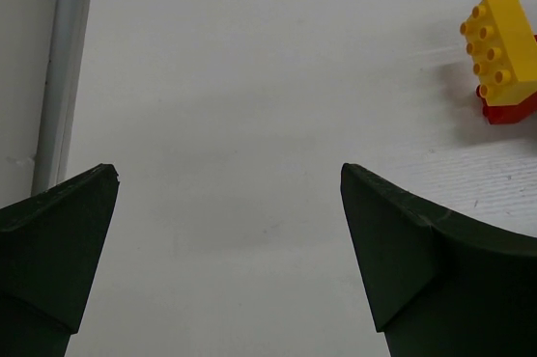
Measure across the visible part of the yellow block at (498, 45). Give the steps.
Real span ≈ 6.6 cm
Edge pixels: (481, 2), (521, 100)
Apparent span = √((521 − 481)² + (100 − 2)²) = 106 px
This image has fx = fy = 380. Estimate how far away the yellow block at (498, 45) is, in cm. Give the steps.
Depth = focal length × real span / apparent span = 380 × 6.6 / 106 = 23.7 cm
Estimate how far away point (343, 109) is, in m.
0.309
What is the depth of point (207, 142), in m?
0.336
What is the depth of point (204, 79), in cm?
36.3
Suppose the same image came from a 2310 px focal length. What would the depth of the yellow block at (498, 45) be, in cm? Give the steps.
Depth = focal length × real span / apparent span = 2310 × 6.6 / 106 = 143.8 cm
